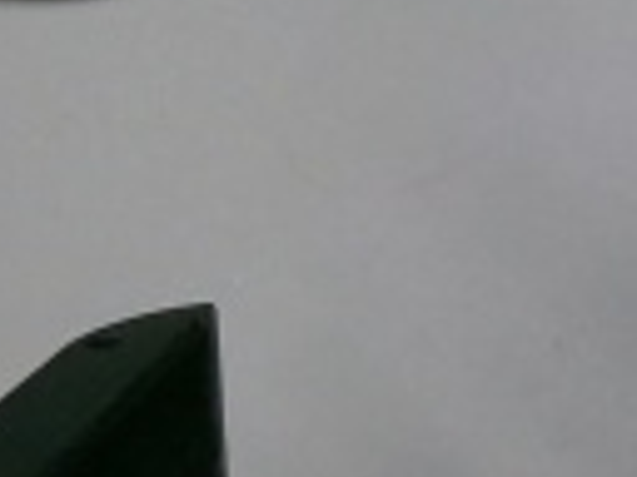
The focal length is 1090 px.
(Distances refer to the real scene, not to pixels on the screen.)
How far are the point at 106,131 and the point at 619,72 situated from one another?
89mm

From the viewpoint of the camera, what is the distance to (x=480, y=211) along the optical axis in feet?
0.539

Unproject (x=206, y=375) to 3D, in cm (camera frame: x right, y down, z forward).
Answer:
(-0.9, 1.1, 9.1)

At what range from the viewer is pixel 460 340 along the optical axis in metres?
0.150

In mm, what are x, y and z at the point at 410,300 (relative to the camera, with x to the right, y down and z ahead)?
(14, 9, 157)

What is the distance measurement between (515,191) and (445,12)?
47 mm

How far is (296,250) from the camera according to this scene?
0.558ft

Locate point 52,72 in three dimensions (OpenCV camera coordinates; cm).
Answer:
(-4.7, -3.1, 21.6)

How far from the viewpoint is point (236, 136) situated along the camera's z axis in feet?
0.625

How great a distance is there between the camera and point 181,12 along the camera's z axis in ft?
0.715

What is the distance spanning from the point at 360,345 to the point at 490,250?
0.078ft

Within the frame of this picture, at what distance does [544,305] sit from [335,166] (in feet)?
0.151

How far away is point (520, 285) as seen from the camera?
15.3 cm

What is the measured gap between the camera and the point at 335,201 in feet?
0.572

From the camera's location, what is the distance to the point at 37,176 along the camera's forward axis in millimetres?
197

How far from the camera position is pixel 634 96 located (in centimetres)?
17.1
